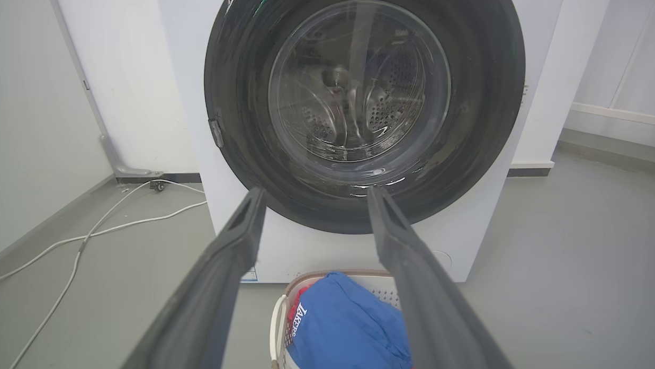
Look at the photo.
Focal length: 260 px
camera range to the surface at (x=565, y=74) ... 96.7 cm
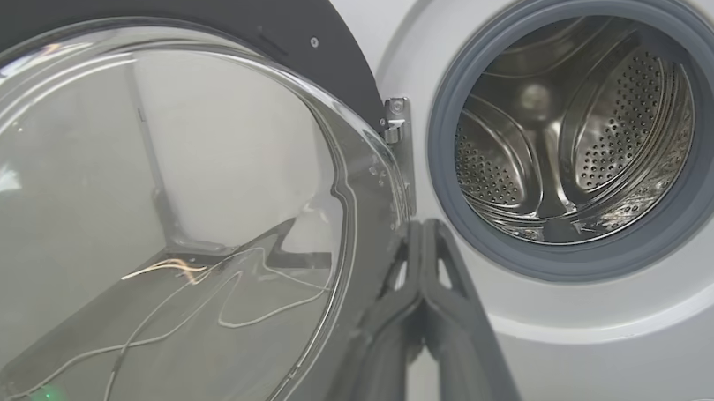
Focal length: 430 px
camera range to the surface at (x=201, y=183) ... 29.9 cm
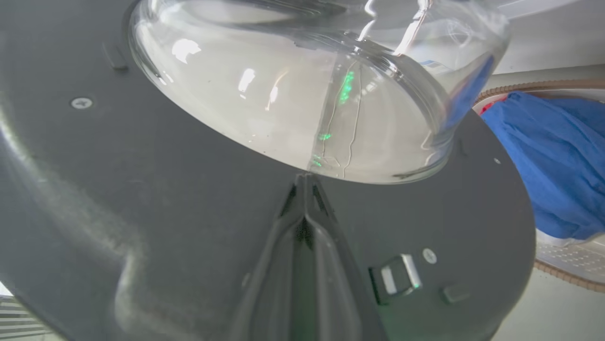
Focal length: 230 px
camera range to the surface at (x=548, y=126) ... 31.4 cm
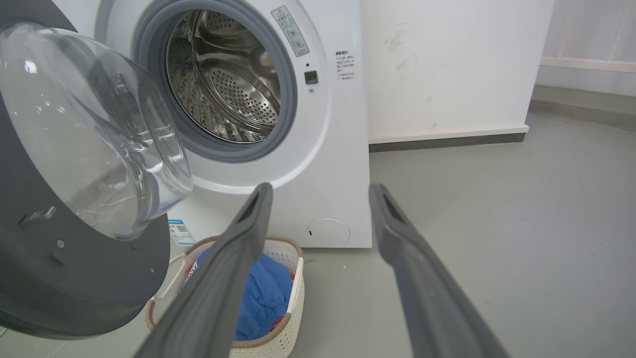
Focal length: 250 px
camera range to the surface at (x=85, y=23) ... 43.8 cm
